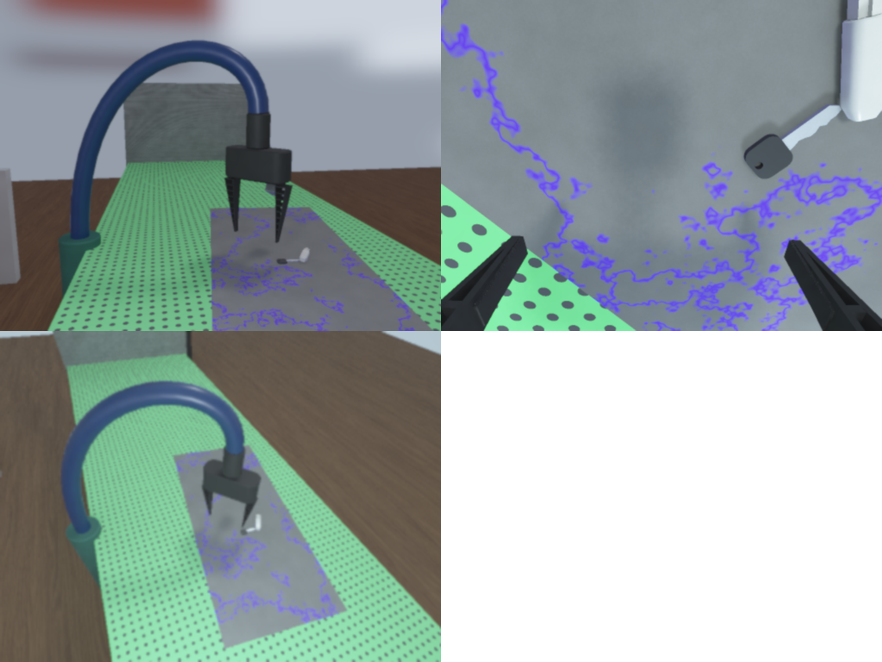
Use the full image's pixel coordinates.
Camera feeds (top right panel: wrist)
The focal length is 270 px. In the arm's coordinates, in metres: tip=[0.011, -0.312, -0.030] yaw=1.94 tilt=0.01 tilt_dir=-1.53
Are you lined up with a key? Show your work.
Key: at (779, 148)
Spot straight below the gripper: (659, 181)
Offset right in the image ≈ 0.057 m
Offset up in the image ≈ 0.022 m
Image right, in the arm's axes = (cos(yaw), sin(yaw)) = (cos(1.94), sin(1.94)) = (-0.361, 0.933)
Image up, in the arm's axes = (-sin(yaw), cos(yaw)) = (-0.933, -0.361)
Move = offset right * image right + offset up * image up = 0.057 * (-0.361, 0.933) + 0.022 * (-0.933, -0.361) = (-0.041, 0.045) m
Goal = tip + move = (0.011, -0.312) + (-0.041, 0.045) = (-0.030, -0.267) m
Distance to move = sqrt((-0.041)^2 + 0.045^2) = 0.061 m
Lined up (within 0.02 m)? 0.061 >= 0.02, so no
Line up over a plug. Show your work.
Plug: at (861, 60)
Spot straight below the gripper: (659, 181)
Offset right in the image ≈ 0.075 m
Offset up in the image ≈ 0.062 m
Image right, in the arm's axes = (cos(yaw), sin(yaw)) = (cos(1.94), sin(1.94)) = (-0.361, 0.933)
Image up, in the arm's axes = (-sin(yaw), cos(yaw)) = (-0.933, -0.361)
Move = offset right * image right + offset up * image up = 0.075 * (-0.361, 0.933) + 0.062 * (-0.933, -0.361) = (-0.085, 0.048) m
Goal = tip + move = (0.011, -0.312) + (-0.085, 0.048) = (-0.074, -0.264) m
Distance to move = sqrt((-0.085)^2 + 0.048^2) = 0.098 m
Lined up before the move (within 0.02 m)? 0.098 >= 0.02, so no
